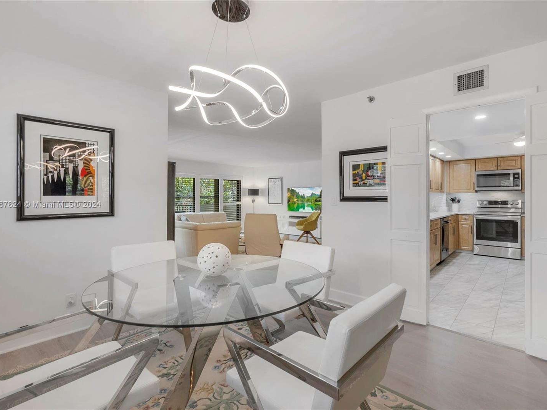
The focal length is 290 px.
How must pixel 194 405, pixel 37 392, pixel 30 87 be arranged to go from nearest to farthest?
pixel 37 392 < pixel 194 405 < pixel 30 87

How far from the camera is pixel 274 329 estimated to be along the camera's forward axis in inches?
102

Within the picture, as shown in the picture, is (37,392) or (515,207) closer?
(37,392)

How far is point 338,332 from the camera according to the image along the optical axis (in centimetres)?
89

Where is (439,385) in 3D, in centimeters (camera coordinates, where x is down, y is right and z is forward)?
(119, 109, 186)

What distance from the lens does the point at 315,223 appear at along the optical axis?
808 cm

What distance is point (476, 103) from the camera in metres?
2.49

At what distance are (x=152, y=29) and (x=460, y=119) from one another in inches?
153

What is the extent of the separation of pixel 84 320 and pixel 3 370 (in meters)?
0.74

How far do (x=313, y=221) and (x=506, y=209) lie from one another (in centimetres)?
432

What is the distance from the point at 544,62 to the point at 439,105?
0.76 meters

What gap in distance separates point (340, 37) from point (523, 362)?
9.18 feet

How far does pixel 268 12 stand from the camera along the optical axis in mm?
1880

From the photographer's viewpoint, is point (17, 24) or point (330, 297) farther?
point (330, 297)

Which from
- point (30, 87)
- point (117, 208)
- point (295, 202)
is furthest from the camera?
point (295, 202)

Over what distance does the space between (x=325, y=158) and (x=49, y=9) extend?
2.78m

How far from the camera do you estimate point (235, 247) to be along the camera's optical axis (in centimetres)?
566

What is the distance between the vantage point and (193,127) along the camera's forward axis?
497 centimetres

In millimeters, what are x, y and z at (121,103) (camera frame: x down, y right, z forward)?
(-1028, -1535, 3026)

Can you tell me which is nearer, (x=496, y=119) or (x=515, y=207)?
(x=496, y=119)

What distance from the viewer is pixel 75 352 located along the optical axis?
177 cm

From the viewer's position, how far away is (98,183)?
2.86 metres

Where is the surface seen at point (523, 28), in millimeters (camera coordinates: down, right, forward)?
(-1265, 1789, 2011)
